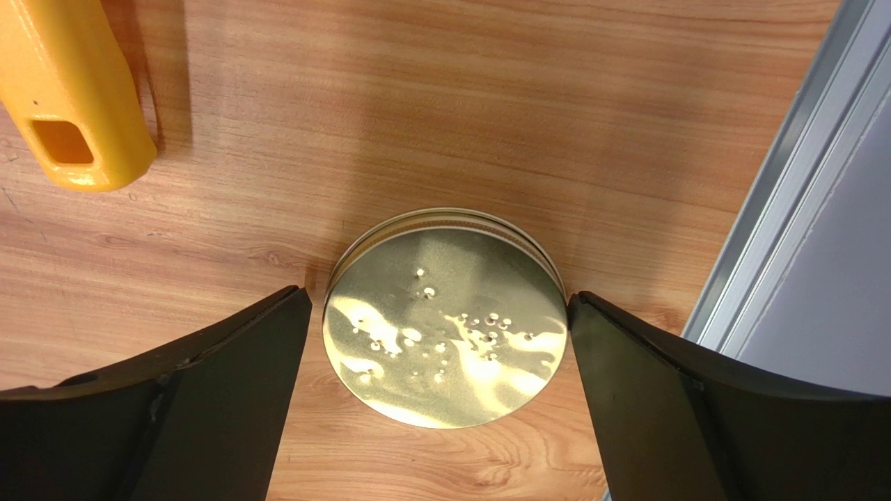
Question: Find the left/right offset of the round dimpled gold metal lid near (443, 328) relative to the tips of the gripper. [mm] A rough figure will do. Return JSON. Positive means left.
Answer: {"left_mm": -2}

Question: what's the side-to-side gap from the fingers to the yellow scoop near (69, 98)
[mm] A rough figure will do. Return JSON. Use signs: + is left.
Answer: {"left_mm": 85}

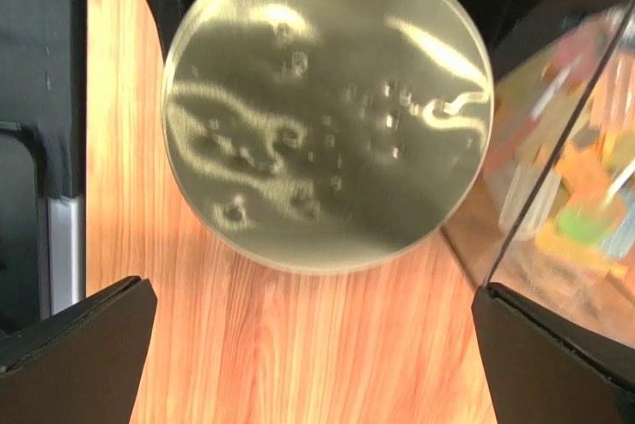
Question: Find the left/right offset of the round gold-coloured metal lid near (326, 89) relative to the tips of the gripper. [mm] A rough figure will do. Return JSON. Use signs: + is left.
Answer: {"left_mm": -4}

